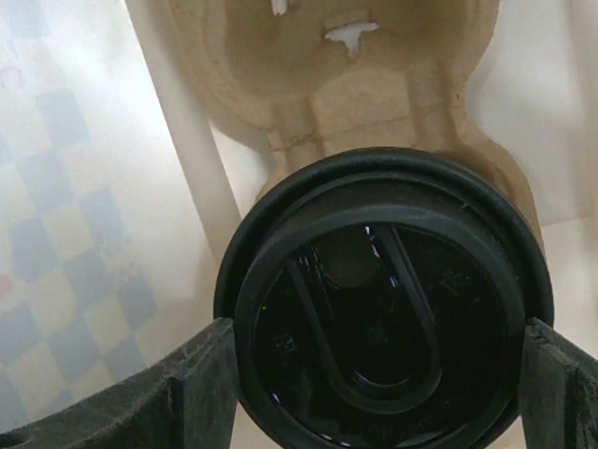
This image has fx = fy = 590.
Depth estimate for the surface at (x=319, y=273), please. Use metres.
Depth: 0.144 metres.
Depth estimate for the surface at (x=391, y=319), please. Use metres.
Depth: 0.145 metres.
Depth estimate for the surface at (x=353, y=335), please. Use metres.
Depth: 0.147 metres.
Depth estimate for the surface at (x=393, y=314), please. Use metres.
Depth: 0.144 metres.
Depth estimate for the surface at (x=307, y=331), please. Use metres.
Depth: 0.147 metres.
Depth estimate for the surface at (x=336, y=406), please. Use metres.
Depth: 0.150 metres.
